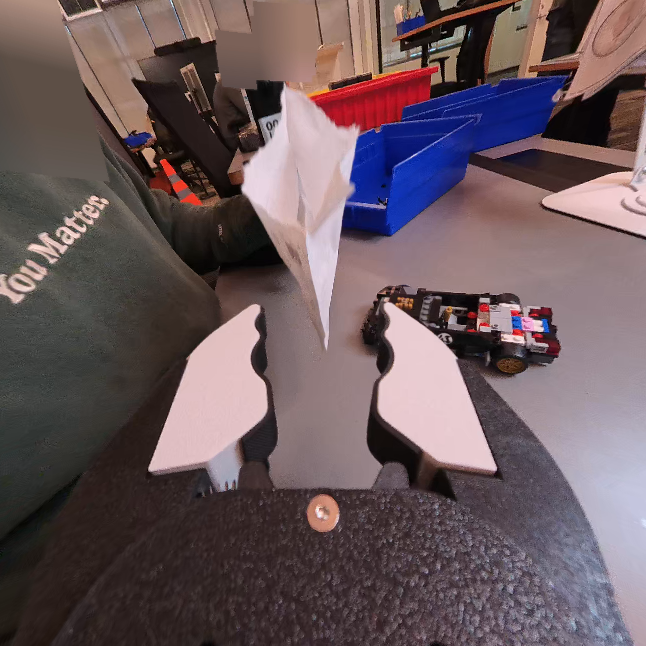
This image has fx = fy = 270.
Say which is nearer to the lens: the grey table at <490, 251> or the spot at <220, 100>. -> The grey table at <490, 251> is closest.
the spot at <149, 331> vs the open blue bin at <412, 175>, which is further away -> The open blue bin at <412, 175> is further away.
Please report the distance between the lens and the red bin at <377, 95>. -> Depth: 76.7 centimetres.
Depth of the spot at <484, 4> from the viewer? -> The depth is 231.6 centimetres.
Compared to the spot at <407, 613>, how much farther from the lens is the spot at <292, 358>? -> My estimate is 24.3 centimetres.
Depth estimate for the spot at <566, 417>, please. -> It's roughly 18.9 centimetres from the lens.
